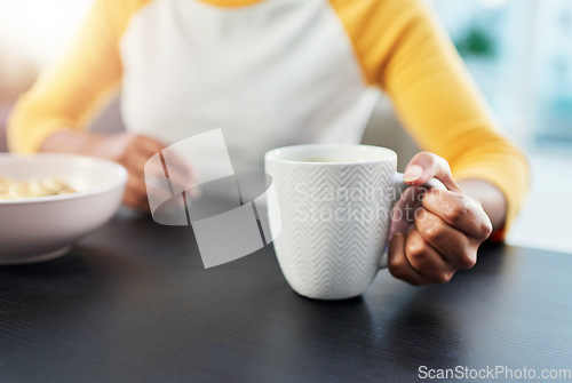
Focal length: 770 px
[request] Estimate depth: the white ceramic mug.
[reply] The camera is 51.5 cm from the white ceramic mug.
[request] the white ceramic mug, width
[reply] Around 10.3 cm across.
